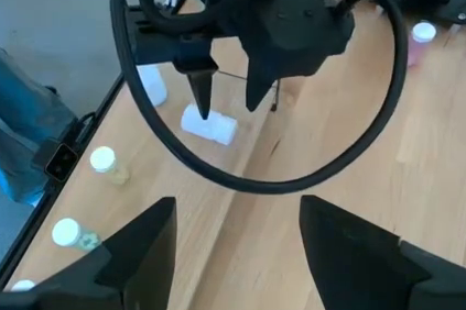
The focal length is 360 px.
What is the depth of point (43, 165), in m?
0.439
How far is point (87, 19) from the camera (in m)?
1.801
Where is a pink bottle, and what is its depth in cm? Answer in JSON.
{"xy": [422, 35], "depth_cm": 44.3}
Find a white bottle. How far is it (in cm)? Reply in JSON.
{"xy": [216, 128], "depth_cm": 41.7}
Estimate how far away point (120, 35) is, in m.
0.223
